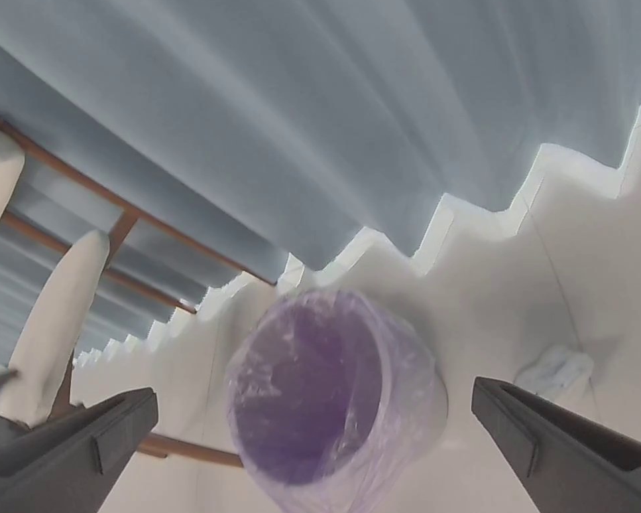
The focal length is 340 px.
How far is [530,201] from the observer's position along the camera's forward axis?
21.46 inches

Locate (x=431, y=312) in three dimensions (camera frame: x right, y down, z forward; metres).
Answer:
(0.189, 0.097, 0.573)

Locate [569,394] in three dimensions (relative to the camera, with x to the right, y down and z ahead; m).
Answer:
(0.291, 0.167, 0.338)

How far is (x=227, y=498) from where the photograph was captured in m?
0.63

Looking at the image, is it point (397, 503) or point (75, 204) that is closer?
point (397, 503)

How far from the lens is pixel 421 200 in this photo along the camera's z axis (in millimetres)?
584

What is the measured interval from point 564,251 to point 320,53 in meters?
0.47

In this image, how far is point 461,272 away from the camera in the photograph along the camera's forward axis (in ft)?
1.88

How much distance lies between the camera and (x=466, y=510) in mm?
394

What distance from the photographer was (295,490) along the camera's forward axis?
306 mm

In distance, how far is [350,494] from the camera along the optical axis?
0.29 meters

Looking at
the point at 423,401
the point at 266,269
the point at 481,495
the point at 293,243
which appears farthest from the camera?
the point at 266,269

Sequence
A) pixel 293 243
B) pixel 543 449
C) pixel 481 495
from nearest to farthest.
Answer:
pixel 543 449, pixel 481 495, pixel 293 243

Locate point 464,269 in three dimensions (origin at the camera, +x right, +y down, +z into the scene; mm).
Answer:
(249, 25, 571)

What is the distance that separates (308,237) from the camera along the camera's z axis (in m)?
0.68

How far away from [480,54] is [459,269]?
351mm

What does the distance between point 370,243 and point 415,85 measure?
1.330 ft

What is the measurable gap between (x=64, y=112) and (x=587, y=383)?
0.87 meters

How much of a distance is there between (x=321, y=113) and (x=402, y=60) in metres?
0.12

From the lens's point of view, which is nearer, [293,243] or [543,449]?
[543,449]

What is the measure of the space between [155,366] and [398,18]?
114.5 centimetres

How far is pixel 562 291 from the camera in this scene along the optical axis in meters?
0.45

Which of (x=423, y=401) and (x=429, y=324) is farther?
(x=429, y=324)
